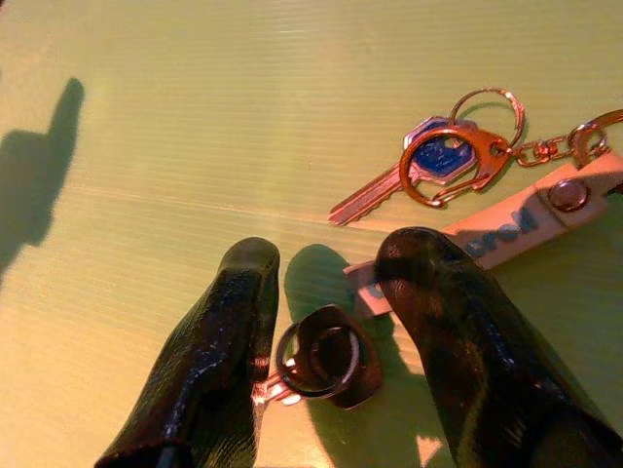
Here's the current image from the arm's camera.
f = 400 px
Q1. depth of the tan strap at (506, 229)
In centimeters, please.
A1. 9.1 cm.

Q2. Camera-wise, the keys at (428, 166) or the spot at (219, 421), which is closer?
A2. The spot at (219, 421).

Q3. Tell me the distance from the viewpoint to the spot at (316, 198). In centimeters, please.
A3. 12.2 cm.

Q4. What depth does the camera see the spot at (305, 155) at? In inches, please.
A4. 5.0 in.

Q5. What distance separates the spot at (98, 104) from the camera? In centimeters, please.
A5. 17.4 cm.

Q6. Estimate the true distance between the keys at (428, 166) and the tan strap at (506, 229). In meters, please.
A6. 0.027 m.

